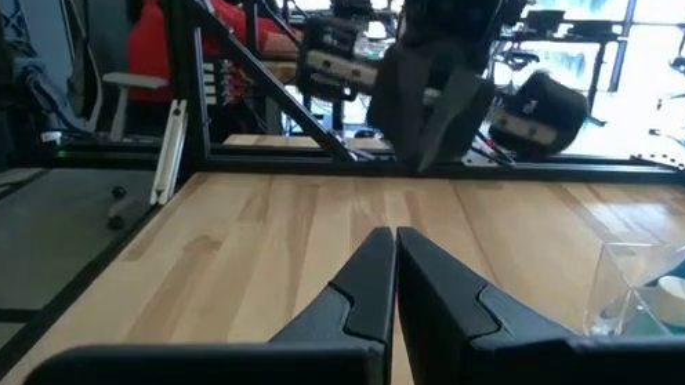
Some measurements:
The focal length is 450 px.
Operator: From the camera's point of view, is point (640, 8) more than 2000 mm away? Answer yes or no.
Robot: Yes.
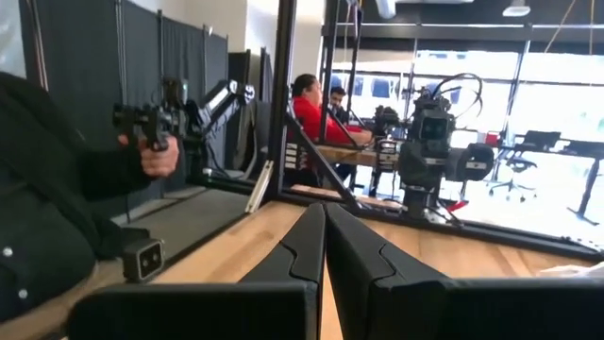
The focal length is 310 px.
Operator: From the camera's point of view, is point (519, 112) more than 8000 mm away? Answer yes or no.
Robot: No.
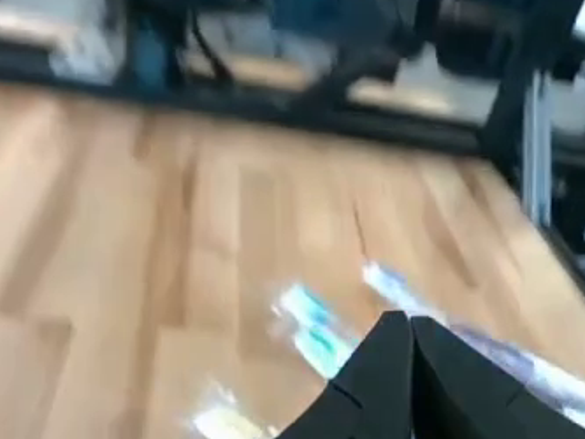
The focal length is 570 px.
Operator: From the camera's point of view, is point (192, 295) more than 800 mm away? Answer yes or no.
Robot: No.
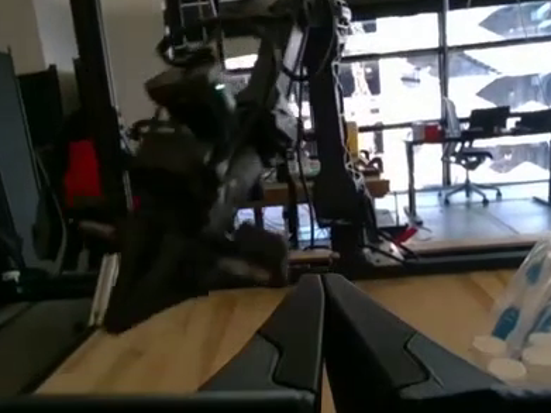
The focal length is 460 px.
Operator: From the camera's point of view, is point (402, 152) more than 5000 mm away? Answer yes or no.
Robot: No.
